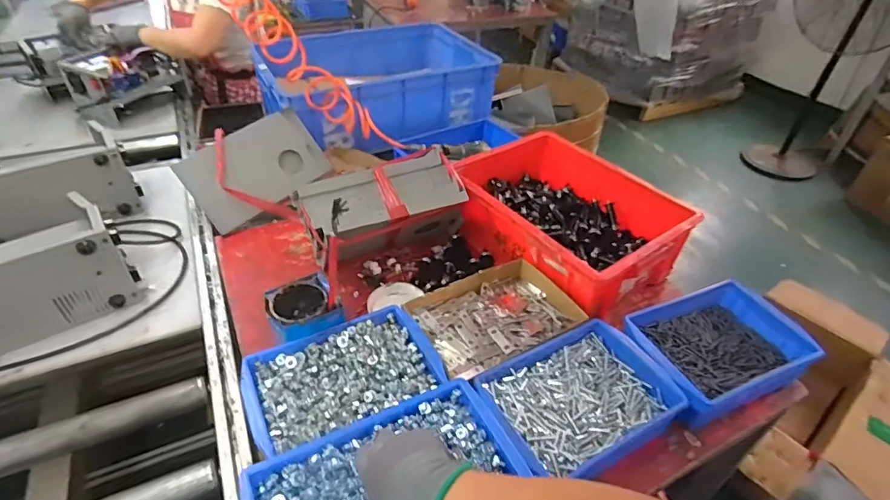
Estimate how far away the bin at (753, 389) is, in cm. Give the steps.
Endpoints: (679, 419), (822, 349)
True size: about 25.3 cm
Size in the image = sqrt((822 - 679)^2 + (419 - 349)^2) = 159 px
Focal length: about 480 px
Depth = focal length * true size / size in the image = 480 * 25.3 / 159 = 76.4 cm
